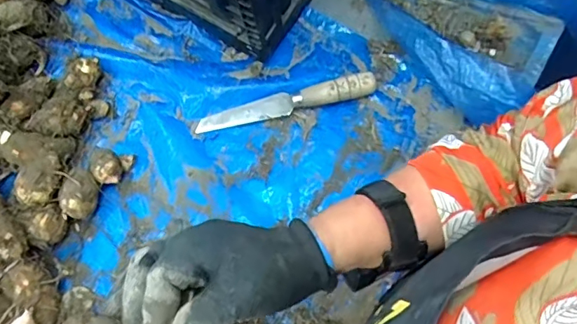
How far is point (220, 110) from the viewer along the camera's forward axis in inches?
22.35

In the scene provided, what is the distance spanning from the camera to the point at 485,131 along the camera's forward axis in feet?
1.243

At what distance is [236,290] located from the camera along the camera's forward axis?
0.311m

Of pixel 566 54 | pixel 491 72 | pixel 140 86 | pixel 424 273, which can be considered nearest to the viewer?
pixel 424 273

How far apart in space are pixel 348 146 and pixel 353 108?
1.96 inches

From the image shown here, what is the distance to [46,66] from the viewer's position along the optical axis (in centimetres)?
58.9

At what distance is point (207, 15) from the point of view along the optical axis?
566mm

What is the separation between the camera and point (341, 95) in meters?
0.559

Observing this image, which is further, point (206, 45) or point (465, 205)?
point (206, 45)

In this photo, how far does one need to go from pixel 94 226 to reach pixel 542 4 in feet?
1.919

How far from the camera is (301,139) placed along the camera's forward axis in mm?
562

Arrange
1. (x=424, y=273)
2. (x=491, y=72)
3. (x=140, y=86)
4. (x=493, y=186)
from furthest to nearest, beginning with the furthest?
(x=140, y=86)
(x=491, y=72)
(x=493, y=186)
(x=424, y=273)

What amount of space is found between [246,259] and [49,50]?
0.423 metres

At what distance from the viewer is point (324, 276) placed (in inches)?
12.94

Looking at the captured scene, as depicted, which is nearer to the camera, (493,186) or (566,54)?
(493,186)

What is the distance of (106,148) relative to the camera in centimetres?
54.7

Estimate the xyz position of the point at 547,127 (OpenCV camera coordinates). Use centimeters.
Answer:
(16.8, -2.2, 32.1)

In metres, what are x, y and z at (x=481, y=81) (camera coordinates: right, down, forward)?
(0.206, -0.086, 0.528)

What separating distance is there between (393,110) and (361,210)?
0.259 metres

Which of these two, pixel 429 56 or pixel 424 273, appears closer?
pixel 424 273

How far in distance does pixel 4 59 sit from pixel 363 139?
407mm

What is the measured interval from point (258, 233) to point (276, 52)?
0.313 metres

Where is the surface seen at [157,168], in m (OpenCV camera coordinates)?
(-0.145, 0.007, 0.546)
